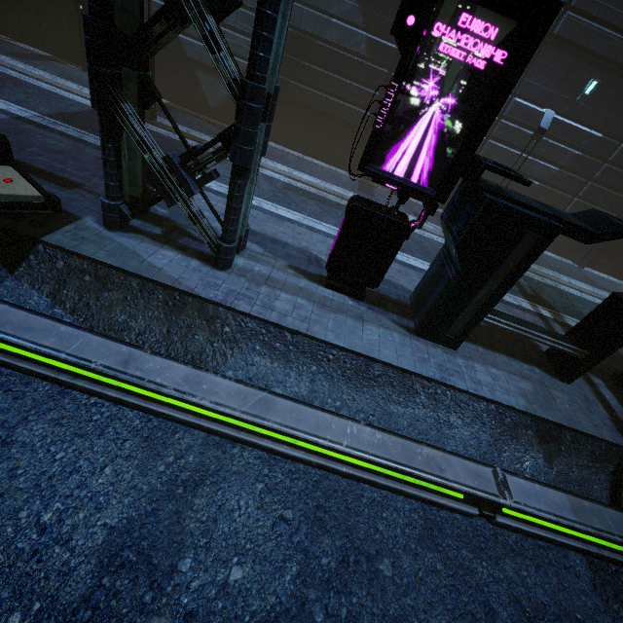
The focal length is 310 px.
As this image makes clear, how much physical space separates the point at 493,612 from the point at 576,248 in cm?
2114

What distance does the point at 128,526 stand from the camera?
417cm

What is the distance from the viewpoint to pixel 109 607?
3580 mm

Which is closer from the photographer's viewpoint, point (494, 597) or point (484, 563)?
point (494, 597)

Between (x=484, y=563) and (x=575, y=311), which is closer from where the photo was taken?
(x=484, y=563)

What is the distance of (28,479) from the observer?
13.8 ft

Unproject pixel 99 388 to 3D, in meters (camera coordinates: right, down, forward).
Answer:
(-3.53, 1.29, 5.20)

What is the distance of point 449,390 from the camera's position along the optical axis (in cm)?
682

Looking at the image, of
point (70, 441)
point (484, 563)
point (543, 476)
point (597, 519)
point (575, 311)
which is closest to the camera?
point (70, 441)

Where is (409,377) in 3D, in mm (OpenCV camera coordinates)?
(2120, 1424, 6750)

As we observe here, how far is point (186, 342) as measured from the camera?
20.8 ft

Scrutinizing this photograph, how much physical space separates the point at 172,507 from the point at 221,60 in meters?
6.82

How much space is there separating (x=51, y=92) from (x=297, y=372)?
50.8 ft

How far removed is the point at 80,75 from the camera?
619 inches

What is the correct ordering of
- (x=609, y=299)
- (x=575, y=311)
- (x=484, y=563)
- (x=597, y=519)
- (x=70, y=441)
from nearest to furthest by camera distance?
(x=70, y=441)
(x=484, y=563)
(x=597, y=519)
(x=609, y=299)
(x=575, y=311)

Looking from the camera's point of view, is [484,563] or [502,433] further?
[502,433]

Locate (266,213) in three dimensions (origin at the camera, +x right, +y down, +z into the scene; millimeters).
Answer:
(-1503, -3249, 10344)

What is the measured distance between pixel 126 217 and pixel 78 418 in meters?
4.24

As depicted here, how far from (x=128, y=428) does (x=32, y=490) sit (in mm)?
1265

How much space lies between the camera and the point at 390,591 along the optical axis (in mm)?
4543

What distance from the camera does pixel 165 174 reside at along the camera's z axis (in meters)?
6.14

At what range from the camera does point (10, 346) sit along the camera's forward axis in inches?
192

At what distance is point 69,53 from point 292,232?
60.3 feet
